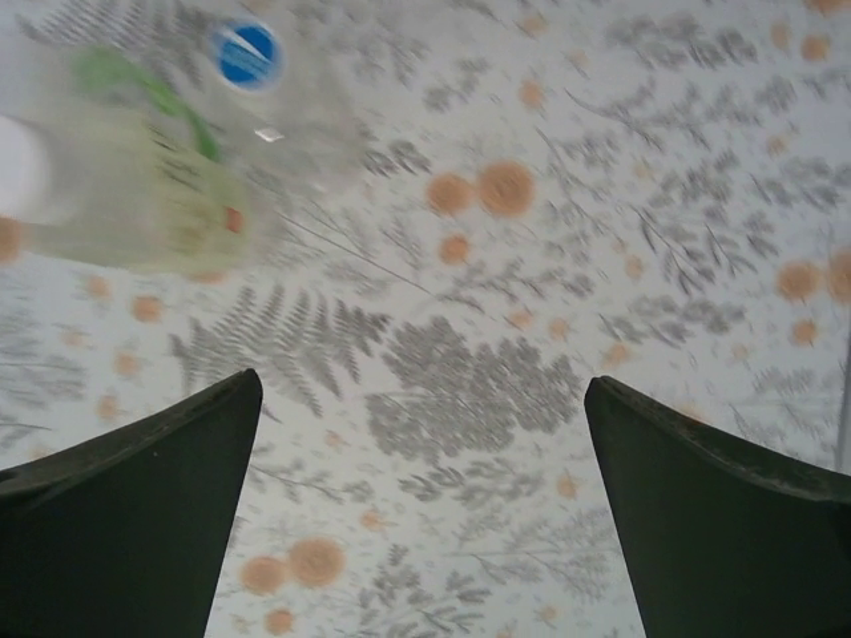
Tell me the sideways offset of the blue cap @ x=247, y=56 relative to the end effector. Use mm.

left: 68

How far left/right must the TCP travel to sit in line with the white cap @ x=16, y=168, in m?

left: 0.119

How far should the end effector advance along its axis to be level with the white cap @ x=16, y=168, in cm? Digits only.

4.8

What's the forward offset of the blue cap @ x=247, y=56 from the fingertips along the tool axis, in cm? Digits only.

12.3

